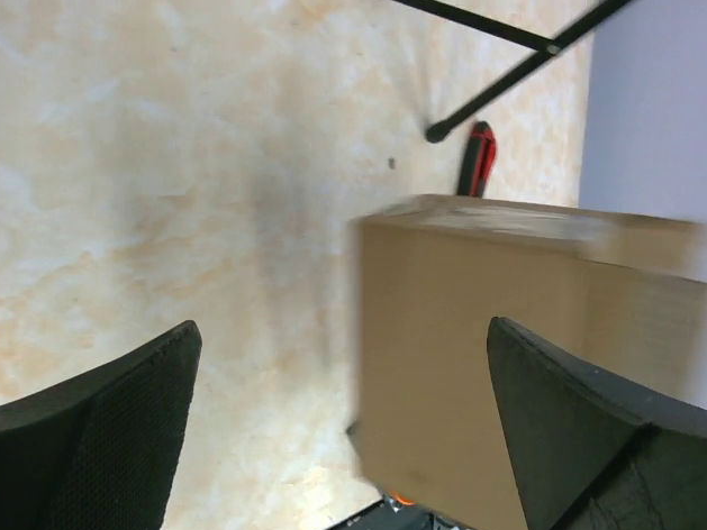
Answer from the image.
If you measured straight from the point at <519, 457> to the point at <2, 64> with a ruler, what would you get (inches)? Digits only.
11.5
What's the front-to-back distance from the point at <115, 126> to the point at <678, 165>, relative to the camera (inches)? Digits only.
16.6
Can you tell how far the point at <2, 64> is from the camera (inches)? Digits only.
9.5
